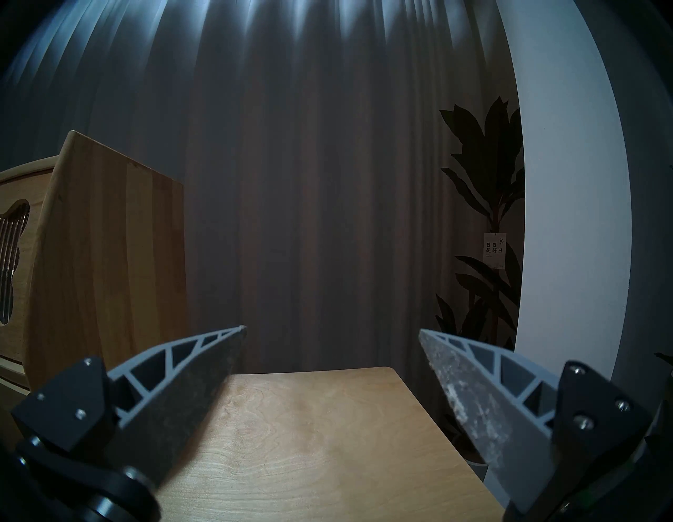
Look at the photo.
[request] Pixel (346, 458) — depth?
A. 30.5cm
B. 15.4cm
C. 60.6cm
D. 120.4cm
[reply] A. 30.5cm
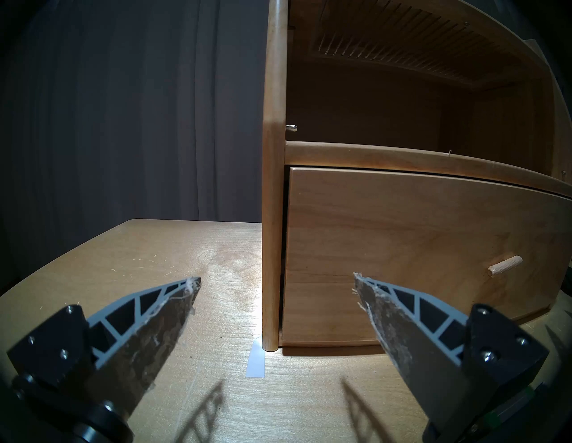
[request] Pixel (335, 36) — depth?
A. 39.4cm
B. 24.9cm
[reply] B. 24.9cm
